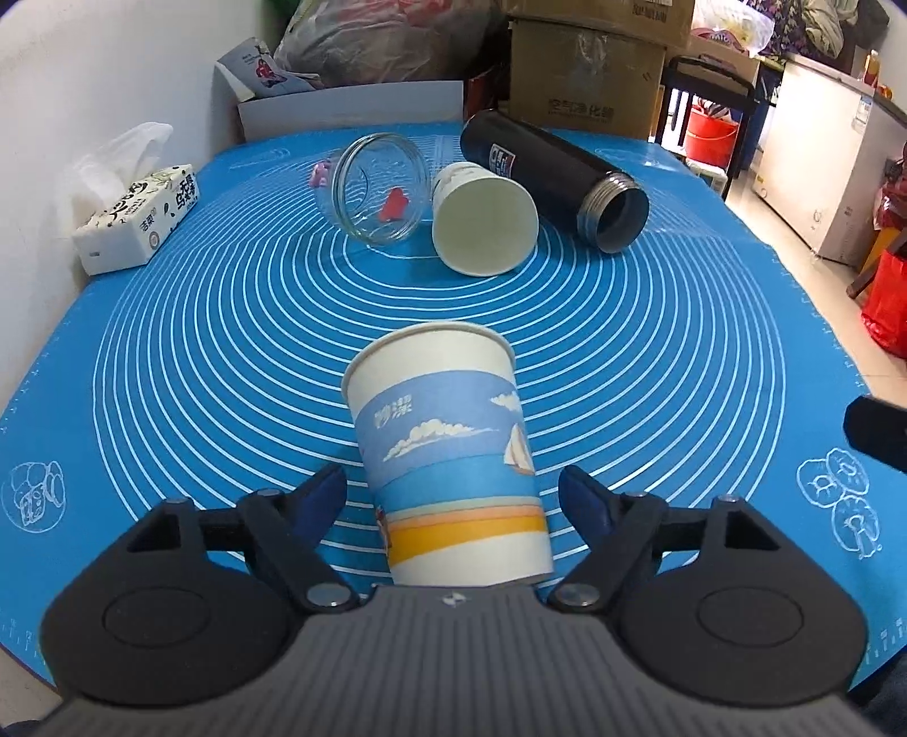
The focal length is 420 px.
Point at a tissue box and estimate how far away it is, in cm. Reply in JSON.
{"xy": [121, 236], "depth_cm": 27.3}
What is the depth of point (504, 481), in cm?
11.9
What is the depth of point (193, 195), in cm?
36.7
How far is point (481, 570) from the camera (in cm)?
10.3
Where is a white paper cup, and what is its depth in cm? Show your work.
Pixel: (432, 400)
Edges: (365, 474), (527, 442)
Apparent span = sqrt((527 - 365)^2 + (474 - 442)^2) = 165 px
Real span: about 5.2 cm
Distance from the camera = focal length * real span / apparent span = 420 * 5.2 / 165 = 13.2 cm
